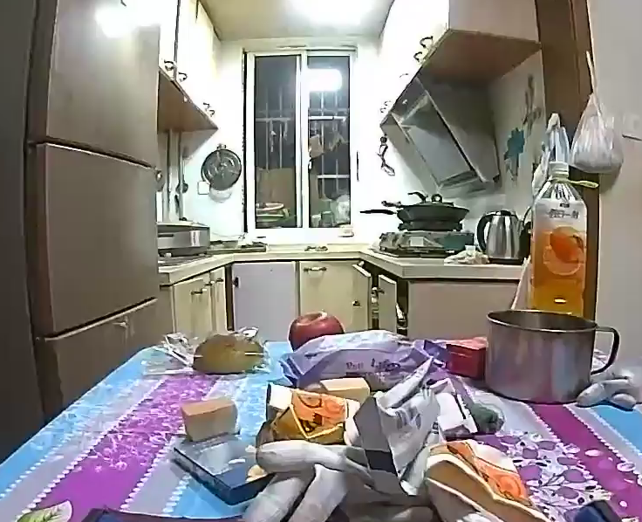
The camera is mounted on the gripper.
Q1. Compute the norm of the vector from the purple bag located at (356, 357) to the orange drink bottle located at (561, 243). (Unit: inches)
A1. Approximately 14 inches

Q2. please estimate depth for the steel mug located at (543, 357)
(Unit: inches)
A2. Approximately 23 inches

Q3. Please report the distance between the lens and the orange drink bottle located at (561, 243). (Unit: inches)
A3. Approximately 29 inches

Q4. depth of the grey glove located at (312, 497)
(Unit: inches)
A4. Approximately 13 inches

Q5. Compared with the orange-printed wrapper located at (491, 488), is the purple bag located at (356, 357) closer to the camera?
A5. No

